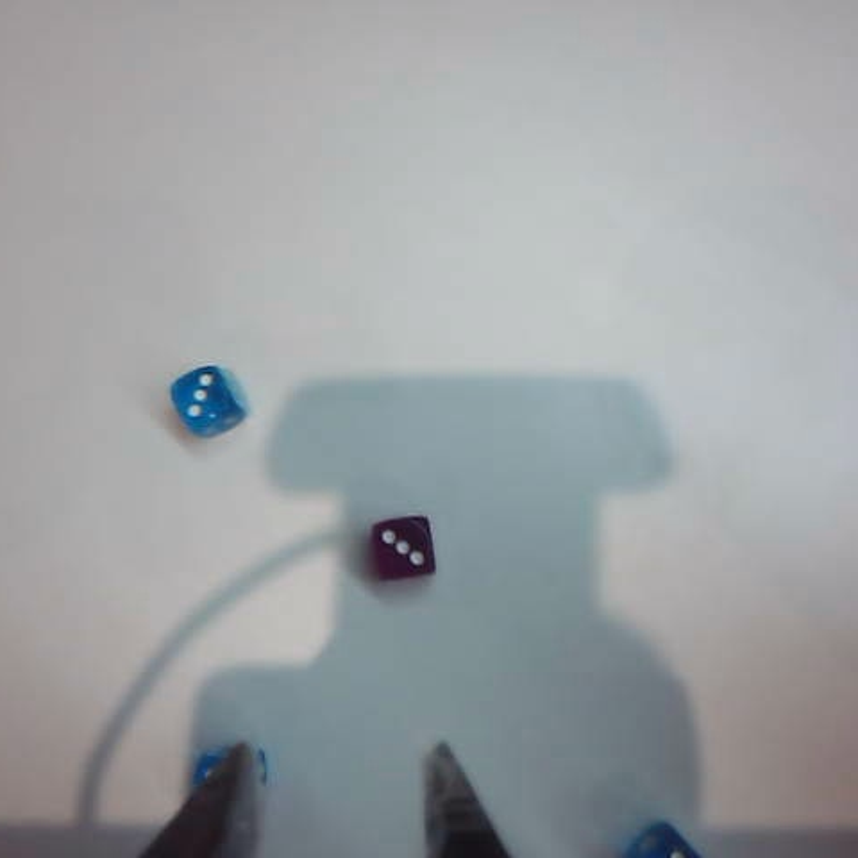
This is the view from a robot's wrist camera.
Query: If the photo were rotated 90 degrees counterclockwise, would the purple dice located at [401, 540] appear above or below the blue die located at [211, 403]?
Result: Above
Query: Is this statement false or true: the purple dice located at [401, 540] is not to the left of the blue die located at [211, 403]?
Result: True
